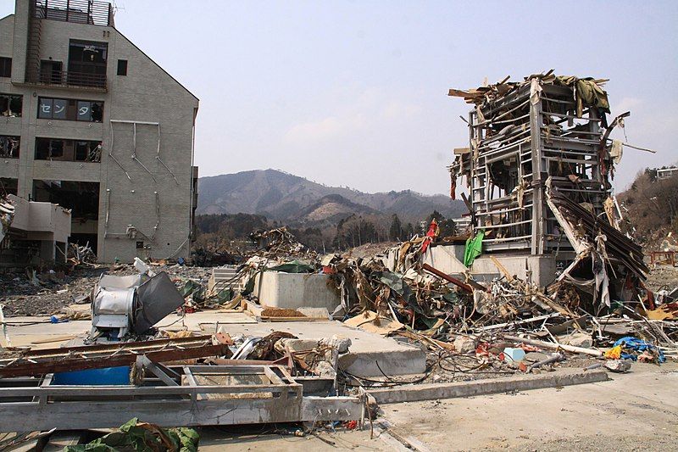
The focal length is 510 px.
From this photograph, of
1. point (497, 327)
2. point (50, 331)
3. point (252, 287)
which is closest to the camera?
point (50, 331)

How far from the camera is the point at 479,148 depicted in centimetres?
2048

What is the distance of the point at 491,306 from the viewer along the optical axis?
1305 centimetres

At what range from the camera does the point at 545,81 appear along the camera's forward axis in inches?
688

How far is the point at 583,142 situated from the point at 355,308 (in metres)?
10.6

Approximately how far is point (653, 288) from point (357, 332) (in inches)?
692

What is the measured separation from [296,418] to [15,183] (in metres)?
37.0

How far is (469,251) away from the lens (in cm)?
1988

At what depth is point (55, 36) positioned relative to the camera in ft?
118

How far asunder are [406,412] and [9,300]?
50.2ft

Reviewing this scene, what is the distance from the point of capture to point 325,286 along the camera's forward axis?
13148 mm

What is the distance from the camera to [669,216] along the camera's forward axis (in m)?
49.3

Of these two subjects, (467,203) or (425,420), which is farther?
(467,203)

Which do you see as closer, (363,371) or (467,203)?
(363,371)

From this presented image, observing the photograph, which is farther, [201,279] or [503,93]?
[201,279]

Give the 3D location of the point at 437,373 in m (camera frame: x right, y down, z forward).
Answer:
(1.53, 2.29, 7.86)

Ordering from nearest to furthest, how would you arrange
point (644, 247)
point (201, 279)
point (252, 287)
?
point (252, 287), point (201, 279), point (644, 247)

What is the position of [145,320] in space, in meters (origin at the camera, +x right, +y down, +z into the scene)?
(-3.23, 1.58, 8.45)

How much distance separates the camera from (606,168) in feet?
59.0

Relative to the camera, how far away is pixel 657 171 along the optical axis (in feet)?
208

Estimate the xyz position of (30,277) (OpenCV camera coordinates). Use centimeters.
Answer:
(-1366, 229, 2247)

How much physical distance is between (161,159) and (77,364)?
33.8 meters

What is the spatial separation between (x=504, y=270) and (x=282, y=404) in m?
13.3
